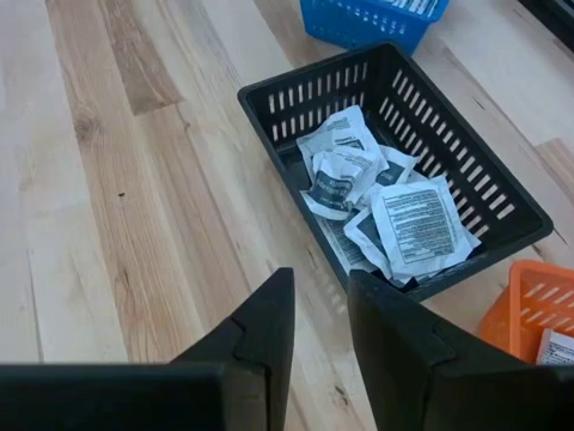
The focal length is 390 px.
- Euclidean distance to the blue basket near (352, 23) from fingertips (cm): 25.3
- the white packet near (347, 167) lateral position vs fingertips (cm; use signs: + is right): 2.9
- L/R of the black basket near (371, 78) w.r.t. gripper: right
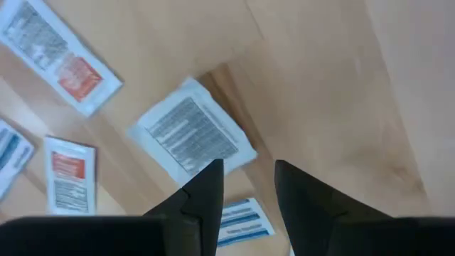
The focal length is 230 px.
- Euclidean distance to the blue-printed strip near (244, 219) from fingertips (cm): 5.3
- the white packet near (35, 34) lateral position vs fingertips (cm; count right as positive): -10.4
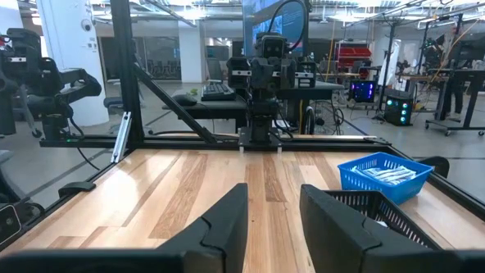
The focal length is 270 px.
- Euclidean distance to the black basket near (368, 202) from fingertips (cm): 36.0
- the blue basket near (401, 192) lateral position vs fingertips (cm; use signs: + is right): 24.4
